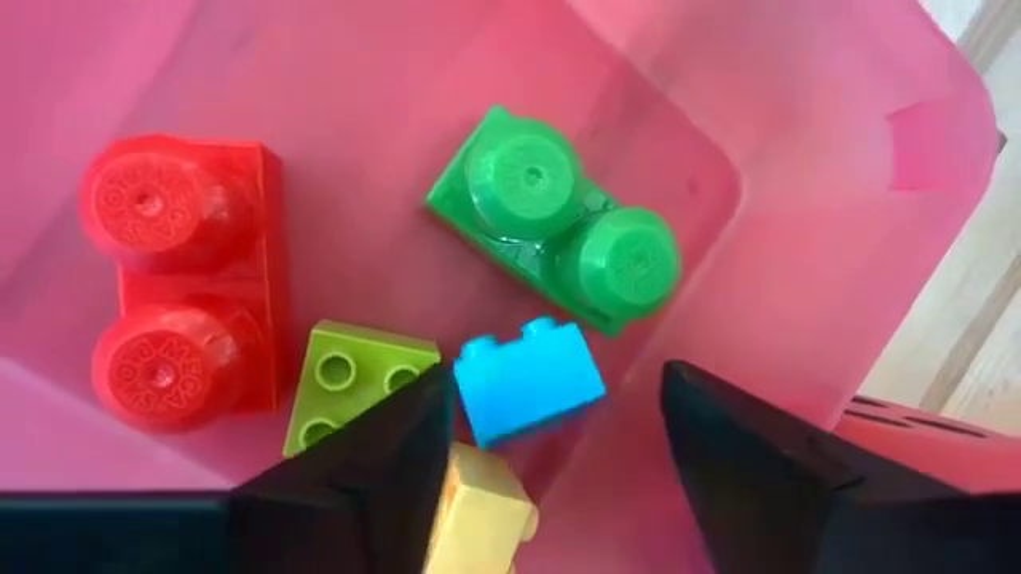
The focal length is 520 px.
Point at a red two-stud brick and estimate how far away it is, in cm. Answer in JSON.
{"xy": [176, 303], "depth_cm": 10.3}
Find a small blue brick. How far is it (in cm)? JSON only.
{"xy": [530, 380], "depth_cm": 12.6}
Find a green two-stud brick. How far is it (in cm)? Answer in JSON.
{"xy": [557, 224], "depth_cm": 11.6}
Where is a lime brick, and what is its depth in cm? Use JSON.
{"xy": [359, 383], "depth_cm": 12.3}
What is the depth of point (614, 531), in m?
0.17
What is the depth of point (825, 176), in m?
0.15
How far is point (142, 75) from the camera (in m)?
0.13
